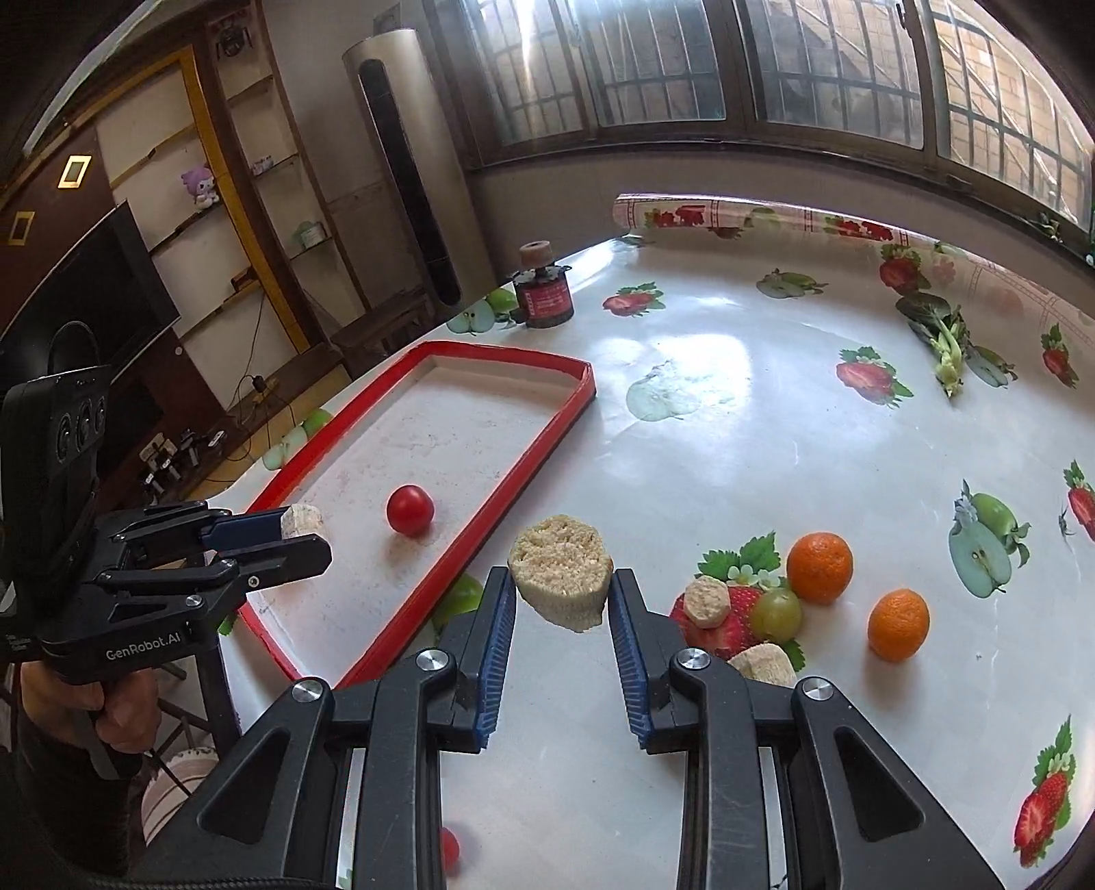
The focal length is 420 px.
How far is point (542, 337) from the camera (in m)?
0.431
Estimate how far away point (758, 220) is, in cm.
41.0
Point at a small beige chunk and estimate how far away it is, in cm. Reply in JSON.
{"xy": [705, 594], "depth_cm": 18.7}
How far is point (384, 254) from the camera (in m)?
1.807
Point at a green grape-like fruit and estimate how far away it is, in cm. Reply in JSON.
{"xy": [777, 613], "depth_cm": 16.7}
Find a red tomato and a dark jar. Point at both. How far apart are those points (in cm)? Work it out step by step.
Red tomato: pixel (408, 505), depth ≈ 25.9 cm
Dark jar: pixel (541, 289), depth ≈ 41.0 cm
Offset in the image plane ≈ 22.6 cm
Depth offset = 41.0 − 25.9 = 15.1 cm
Total distance = √(offset in the image plane² + depth offset²) = √(22.6² + 15.1²) = 27.2 cm
